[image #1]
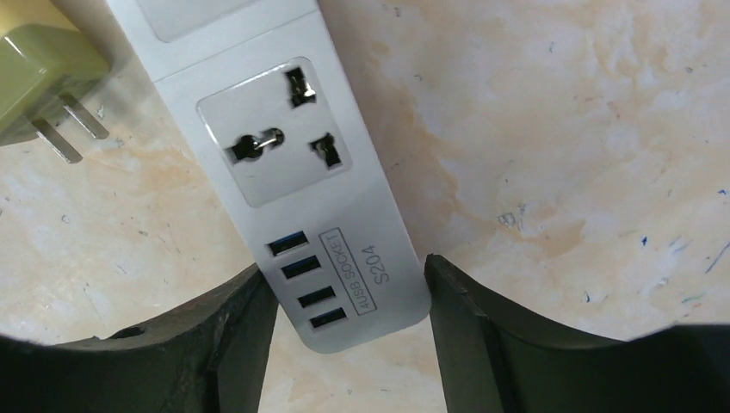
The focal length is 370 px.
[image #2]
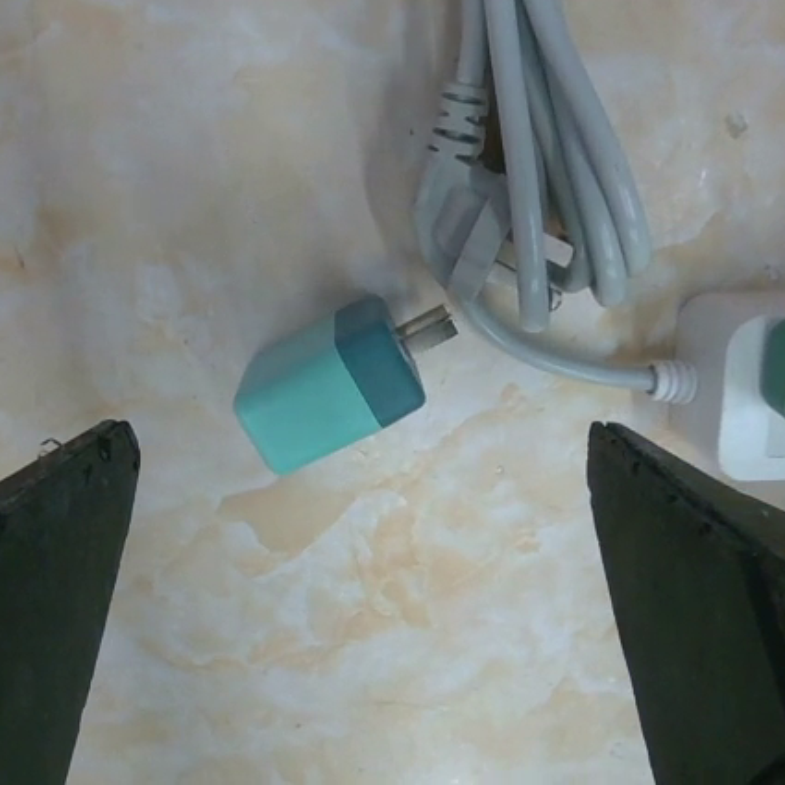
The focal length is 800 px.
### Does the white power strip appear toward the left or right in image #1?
Left

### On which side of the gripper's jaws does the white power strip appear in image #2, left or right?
Right

